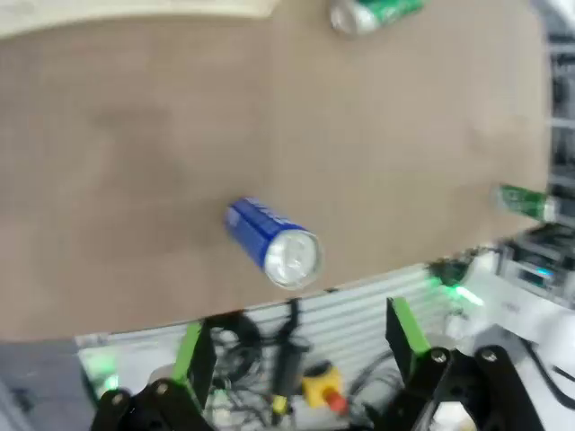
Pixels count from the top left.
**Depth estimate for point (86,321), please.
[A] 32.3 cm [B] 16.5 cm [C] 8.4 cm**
A

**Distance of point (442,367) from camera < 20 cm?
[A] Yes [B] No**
A

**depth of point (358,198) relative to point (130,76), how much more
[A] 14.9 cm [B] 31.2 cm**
A

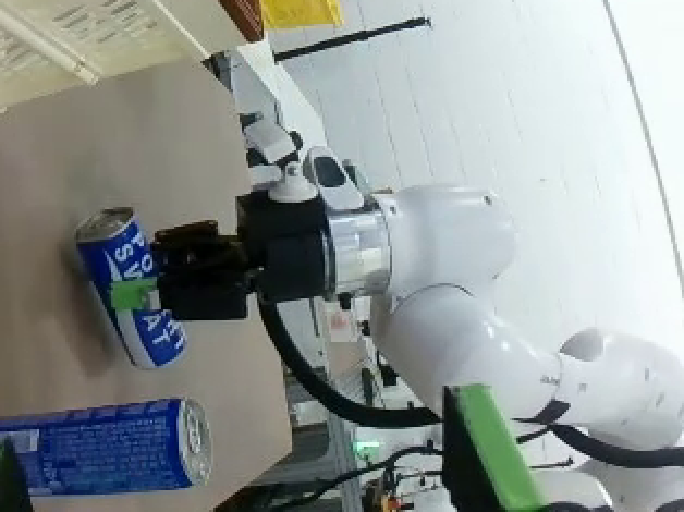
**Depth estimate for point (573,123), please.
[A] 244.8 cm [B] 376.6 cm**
B

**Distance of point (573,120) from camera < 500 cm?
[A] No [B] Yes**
B

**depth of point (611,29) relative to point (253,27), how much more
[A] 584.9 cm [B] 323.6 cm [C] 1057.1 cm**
B

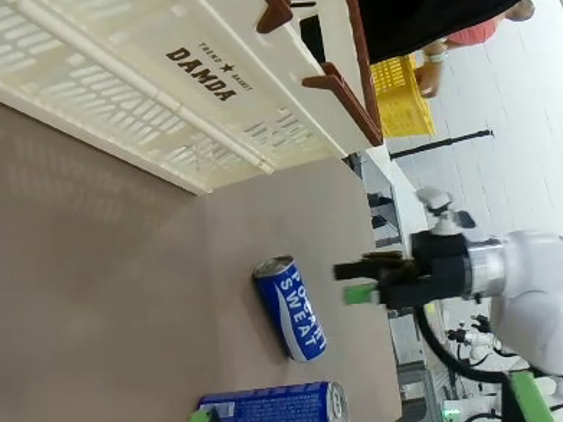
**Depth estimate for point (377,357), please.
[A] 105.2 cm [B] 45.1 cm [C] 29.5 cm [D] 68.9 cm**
A

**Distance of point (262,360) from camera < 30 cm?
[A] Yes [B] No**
B

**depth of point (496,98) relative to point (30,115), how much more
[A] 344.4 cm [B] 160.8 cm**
A

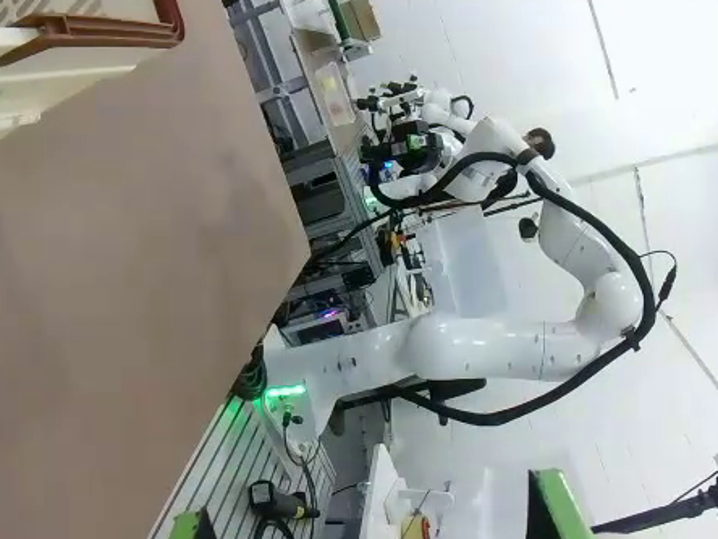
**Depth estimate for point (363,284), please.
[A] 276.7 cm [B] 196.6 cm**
A

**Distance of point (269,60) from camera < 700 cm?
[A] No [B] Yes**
B

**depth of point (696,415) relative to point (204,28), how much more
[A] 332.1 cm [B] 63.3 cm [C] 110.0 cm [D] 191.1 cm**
D

